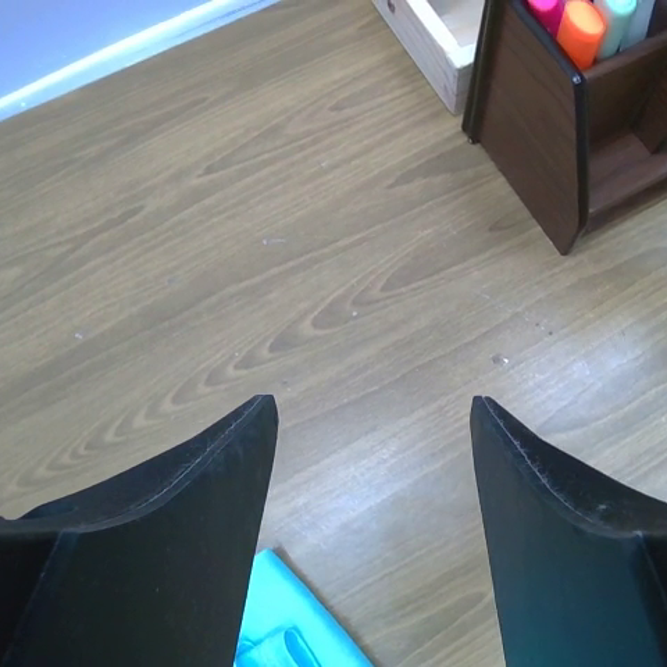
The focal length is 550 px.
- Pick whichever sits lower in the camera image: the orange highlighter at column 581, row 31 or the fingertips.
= the fingertips
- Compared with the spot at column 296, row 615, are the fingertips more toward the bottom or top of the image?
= top
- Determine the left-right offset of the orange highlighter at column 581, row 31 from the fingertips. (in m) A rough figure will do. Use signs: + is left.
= -0.11
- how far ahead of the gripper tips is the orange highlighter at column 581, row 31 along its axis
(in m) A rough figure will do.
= 0.23
